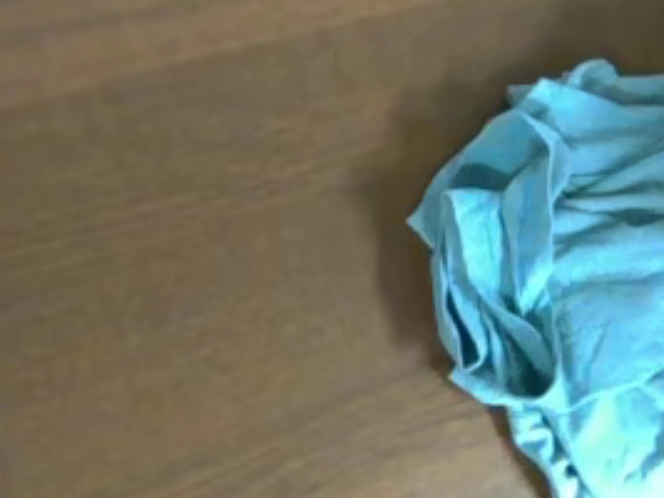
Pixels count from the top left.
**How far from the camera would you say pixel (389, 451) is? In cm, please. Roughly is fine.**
48 centimetres

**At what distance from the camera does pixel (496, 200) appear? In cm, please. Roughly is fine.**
49 centimetres

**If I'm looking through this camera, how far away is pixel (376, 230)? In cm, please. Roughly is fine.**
51 centimetres

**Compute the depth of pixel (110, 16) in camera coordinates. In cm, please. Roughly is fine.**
51 centimetres

